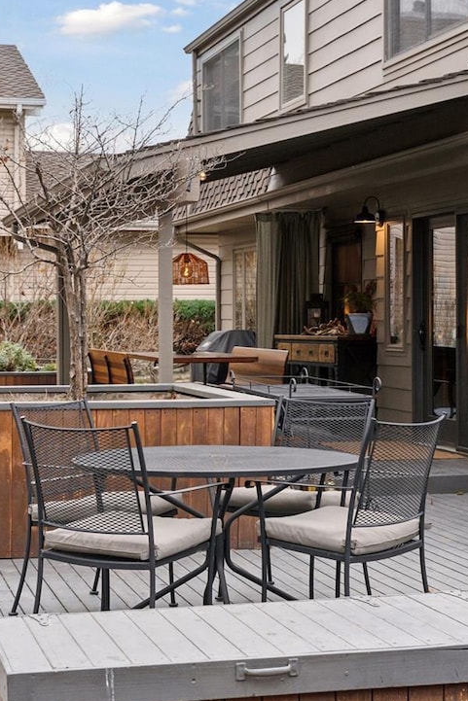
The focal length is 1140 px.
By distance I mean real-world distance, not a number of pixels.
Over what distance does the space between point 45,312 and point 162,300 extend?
10.5 metres

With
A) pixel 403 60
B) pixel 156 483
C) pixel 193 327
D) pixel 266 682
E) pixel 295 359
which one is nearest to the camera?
pixel 266 682

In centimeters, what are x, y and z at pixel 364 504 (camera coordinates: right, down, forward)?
(58, 68, 506)

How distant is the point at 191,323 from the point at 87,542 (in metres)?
17.7

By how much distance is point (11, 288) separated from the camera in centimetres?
1991

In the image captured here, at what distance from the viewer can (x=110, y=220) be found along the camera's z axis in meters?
7.66

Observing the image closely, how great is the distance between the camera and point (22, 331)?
58.2ft

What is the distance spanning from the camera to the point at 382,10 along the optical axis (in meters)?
10.6

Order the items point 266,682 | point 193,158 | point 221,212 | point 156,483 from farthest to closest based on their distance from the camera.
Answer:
point 221,212 → point 193,158 → point 156,483 → point 266,682

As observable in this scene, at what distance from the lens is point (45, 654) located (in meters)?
2.64

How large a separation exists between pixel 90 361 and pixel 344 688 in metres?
9.52

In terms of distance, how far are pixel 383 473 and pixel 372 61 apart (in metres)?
6.76

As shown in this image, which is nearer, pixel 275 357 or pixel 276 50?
pixel 275 357

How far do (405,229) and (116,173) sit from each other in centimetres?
409

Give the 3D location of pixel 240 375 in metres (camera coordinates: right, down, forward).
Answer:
(0.07, 0.27, 12.17)

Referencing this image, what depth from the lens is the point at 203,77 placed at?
15.9 metres

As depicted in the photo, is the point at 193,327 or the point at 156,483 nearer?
the point at 156,483

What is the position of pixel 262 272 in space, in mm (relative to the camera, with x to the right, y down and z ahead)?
(322, -888, 12960)

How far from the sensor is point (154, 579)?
4.44m

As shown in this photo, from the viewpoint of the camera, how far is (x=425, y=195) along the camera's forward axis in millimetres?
10522

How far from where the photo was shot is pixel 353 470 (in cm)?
555

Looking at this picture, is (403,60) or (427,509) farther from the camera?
(403,60)

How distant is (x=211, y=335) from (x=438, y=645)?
1242 cm
